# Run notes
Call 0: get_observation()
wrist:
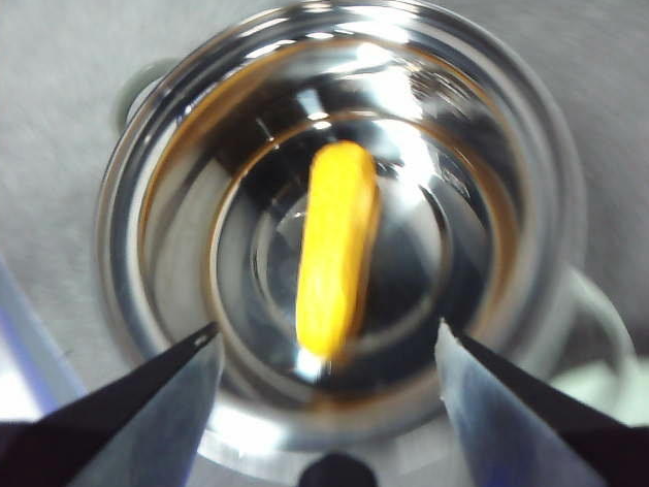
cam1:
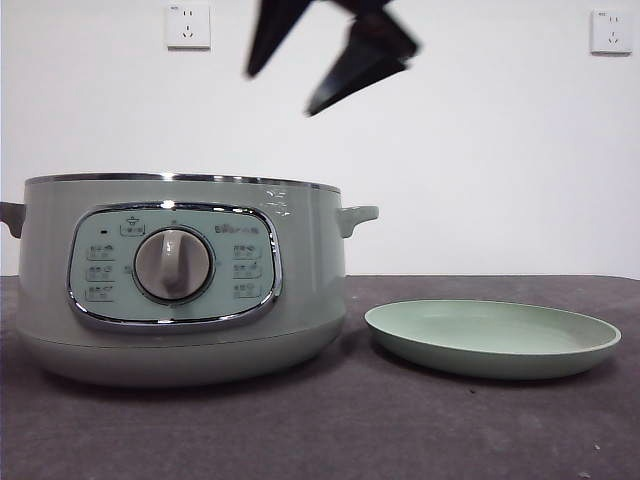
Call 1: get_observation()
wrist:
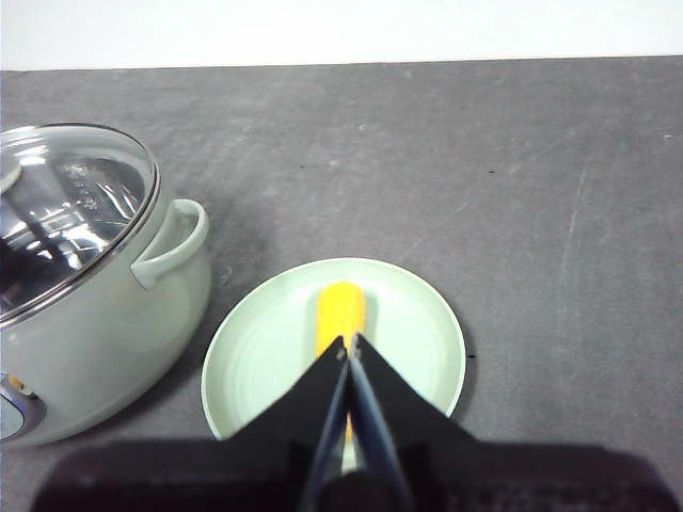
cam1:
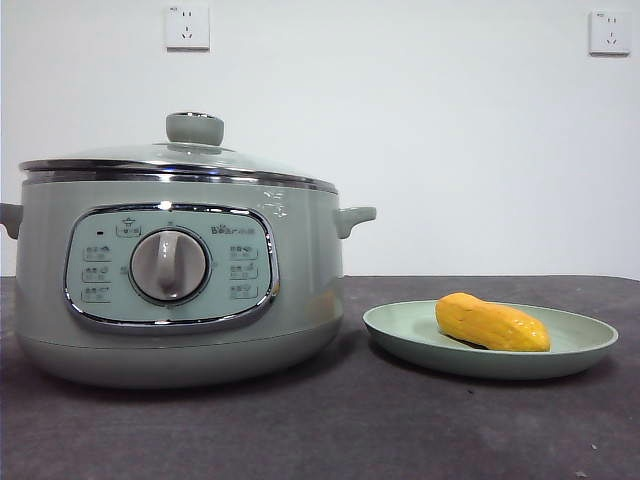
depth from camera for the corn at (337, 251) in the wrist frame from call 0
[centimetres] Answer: about 26.4 centimeters
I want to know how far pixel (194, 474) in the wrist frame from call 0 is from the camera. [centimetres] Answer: about 33.1 centimeters
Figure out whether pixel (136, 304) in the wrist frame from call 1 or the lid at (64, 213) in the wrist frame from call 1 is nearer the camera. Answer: pixel (136, 304) in the wrist frame from call 1
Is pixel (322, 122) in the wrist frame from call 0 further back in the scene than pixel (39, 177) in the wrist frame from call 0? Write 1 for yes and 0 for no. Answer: 0
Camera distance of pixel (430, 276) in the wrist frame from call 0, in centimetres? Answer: about 31.2 centimeters
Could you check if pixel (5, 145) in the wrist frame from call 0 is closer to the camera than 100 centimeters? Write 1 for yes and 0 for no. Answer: 1
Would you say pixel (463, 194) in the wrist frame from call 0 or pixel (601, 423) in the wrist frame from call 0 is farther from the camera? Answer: pixel (463, 194) in the wrist frame from call 0
